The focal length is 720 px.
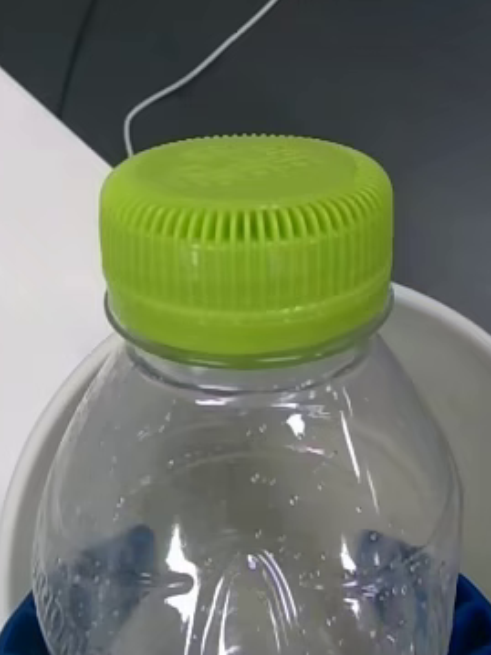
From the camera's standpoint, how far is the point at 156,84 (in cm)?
141.8

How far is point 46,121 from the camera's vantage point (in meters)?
0.57

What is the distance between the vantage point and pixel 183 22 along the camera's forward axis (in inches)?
57.00

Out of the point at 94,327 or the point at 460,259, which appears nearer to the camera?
the point at 94,327

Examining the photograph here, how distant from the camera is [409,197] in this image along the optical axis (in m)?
1.26

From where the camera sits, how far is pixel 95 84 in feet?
4.74

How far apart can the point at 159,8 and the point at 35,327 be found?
45.04 inches

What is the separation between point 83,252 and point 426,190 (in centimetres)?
85.9

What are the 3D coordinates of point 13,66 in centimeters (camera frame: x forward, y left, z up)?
(149.4, 48.1, 54.2)

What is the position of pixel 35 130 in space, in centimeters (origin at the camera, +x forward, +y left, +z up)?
(56.8, 16.5, 15.5)

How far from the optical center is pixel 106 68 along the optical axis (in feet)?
4.76

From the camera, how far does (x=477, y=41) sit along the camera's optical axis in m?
1.31

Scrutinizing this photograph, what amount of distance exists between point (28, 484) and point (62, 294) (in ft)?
0.94

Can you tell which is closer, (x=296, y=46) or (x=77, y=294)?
(x=77, y=294)

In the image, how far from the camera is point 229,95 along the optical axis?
1.38 metres

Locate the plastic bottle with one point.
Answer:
(249, 544)

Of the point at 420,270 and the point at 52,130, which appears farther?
the point at 420,270

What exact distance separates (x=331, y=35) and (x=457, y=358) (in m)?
1.25
